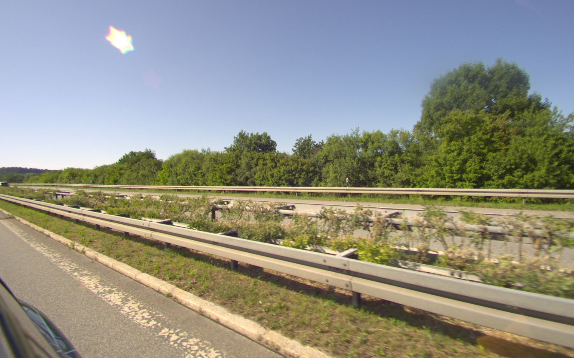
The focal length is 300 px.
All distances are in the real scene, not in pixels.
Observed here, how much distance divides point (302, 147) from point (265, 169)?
18612mm

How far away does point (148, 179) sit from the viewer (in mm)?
43212

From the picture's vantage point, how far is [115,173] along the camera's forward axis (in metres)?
52.3

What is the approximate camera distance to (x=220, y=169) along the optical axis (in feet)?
92.5

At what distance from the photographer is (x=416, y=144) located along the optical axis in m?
17.8

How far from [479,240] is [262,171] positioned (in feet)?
74.2

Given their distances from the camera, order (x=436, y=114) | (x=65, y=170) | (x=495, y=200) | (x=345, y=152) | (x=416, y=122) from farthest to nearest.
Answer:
(x=65, y=170)
(x=416, y=122)
(x=436, y=114)
(x=345, y=152)
(x=495, y=200)

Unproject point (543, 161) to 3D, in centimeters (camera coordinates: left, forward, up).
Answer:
(-1159, 1324, 70)

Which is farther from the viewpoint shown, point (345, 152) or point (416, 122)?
point (416, 122)

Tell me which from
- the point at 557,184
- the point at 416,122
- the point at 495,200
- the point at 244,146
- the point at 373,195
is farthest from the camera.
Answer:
the point at 244,146

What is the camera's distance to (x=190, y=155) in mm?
35626

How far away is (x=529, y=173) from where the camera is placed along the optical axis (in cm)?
1411

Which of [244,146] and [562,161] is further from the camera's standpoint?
[244,146]

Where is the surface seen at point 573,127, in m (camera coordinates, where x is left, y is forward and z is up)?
(-13.93, 14.28, 2.34)

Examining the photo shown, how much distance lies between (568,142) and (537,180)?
2396 millimetres

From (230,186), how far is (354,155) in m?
13.6

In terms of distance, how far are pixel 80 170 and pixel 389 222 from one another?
290 feet

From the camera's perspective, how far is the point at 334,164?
21592mm

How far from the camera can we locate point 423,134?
17916 mm

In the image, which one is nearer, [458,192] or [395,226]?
[395,226]

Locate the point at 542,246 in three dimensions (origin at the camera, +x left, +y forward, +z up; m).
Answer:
(-2.44, 2.79, -0.62)

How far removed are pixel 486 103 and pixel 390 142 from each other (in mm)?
12038

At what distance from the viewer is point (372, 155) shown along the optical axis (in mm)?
19431
